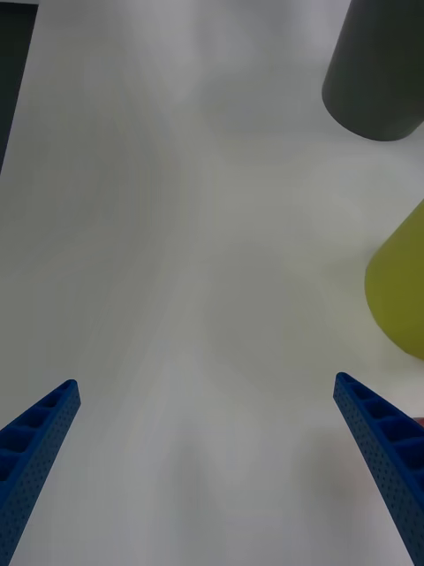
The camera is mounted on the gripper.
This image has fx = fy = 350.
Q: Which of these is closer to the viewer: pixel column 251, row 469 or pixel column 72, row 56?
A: pixel column 251, row 469
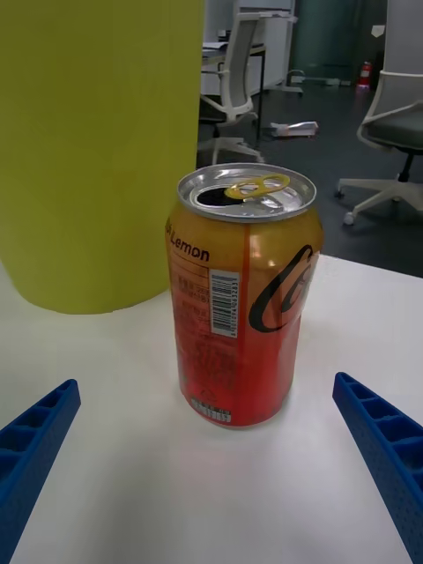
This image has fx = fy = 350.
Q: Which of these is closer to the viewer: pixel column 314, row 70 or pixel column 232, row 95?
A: pixel column 232, row 95
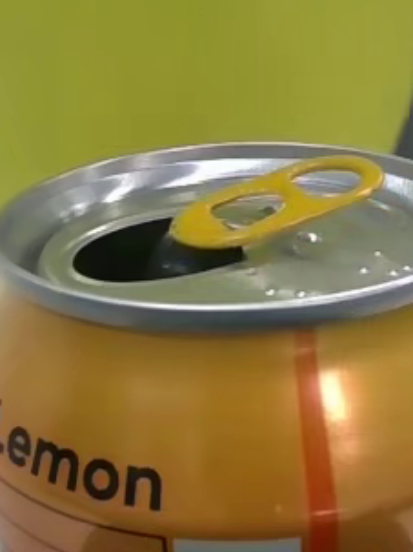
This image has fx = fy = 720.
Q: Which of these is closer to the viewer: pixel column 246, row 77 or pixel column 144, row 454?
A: pixel column 144, row 454
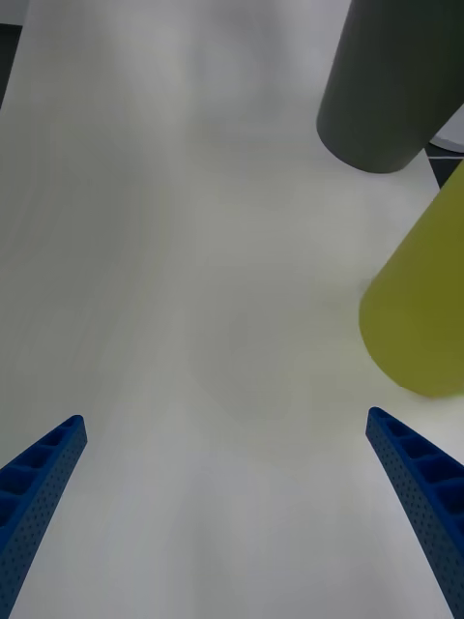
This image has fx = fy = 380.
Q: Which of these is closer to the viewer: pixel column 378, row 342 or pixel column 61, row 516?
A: pixel column 61, row 516
